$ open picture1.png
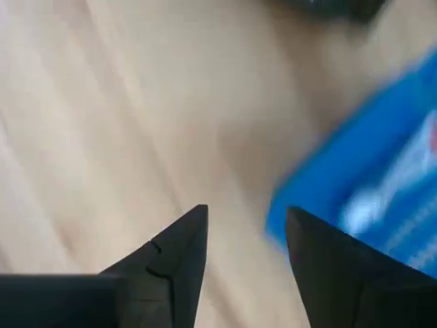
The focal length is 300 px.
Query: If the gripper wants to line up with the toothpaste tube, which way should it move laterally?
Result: right
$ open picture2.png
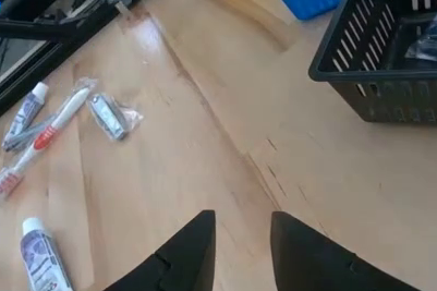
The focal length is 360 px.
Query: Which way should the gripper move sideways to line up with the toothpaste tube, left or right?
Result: left
